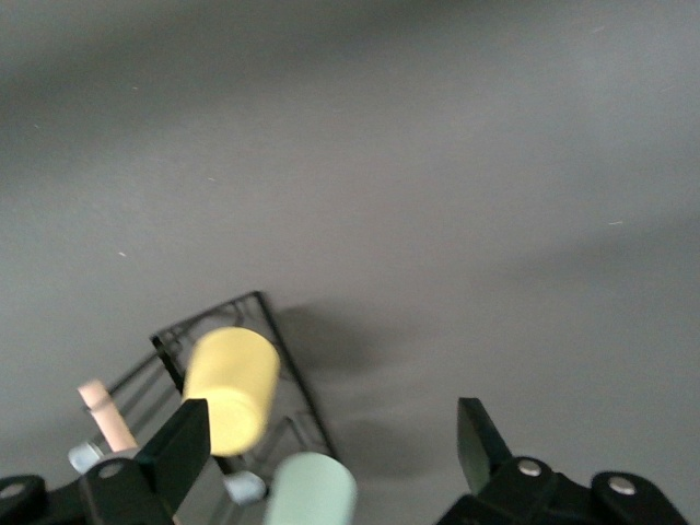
If the camera stays put, does the rack at (213, 319) need to go right or left to end up horizontally centred?
A: right
B: left
Answer:
A
Check this for me: is the yellow cup at (231, 387) wider than 3.6 centimeters?
A: Yes
B: No
Answer:
A
Looking from the rack at (213, 319) in the image, is the grey-green cup at (314, 493) up or down?
A: down
B: up
Answer:
A
Can you tell whether the yellow cup at (231, 387) is farther from the camera or closer to it than the rack at (213, 319)?
A: closer
B: farther
Answer:
A
If the grey-green cup at (314, 493) were slid to the yellow cup at (231, 387), which way would it move in the image, down or up?
A: down
B: up
Answer:
B
Picture the camera frozen in place: which way must the yellow cup at (231, 387) move to reach the horizontal centre of the image?
A: right
B: left
Answer:
A
